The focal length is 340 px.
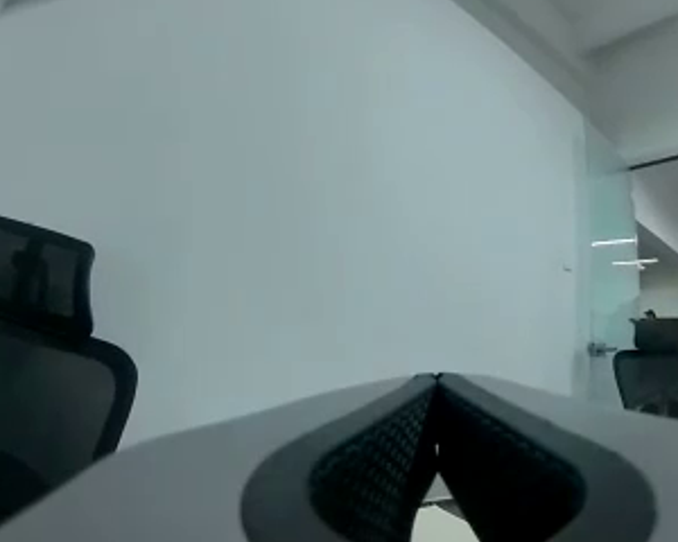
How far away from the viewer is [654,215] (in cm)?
264.9

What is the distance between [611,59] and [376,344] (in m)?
3.238

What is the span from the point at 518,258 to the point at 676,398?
1020 mm

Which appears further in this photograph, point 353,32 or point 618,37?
point 618,37

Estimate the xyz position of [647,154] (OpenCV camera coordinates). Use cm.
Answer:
(231.6, -83.9, 179.0)

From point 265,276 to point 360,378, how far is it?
39.5 centimetres

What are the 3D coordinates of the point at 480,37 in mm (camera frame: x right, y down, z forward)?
(629, -1132, 1298)

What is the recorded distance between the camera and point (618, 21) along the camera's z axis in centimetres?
167.8

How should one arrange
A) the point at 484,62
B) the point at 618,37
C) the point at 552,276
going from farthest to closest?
the point at 618,37 > the point at 552,276 > the point at 484,62

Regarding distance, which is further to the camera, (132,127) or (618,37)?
(618,37)

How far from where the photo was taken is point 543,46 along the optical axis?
1.852 meters

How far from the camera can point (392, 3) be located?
108.1 cm

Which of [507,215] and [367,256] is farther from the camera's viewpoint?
[507,215]

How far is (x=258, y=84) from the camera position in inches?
34.99

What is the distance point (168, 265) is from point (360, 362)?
56.4 cm

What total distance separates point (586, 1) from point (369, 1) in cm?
217.8

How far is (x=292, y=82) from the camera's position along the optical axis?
3.050ft

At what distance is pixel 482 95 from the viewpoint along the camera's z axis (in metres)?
1.279

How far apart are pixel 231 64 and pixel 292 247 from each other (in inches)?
20.96

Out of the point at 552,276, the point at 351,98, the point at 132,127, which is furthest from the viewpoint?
the point at 552,276

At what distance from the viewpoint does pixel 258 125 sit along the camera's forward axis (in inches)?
35.18

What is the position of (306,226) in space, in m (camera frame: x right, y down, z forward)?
(-0.091, -0.118, 0.947)

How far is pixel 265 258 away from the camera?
2.960 ft
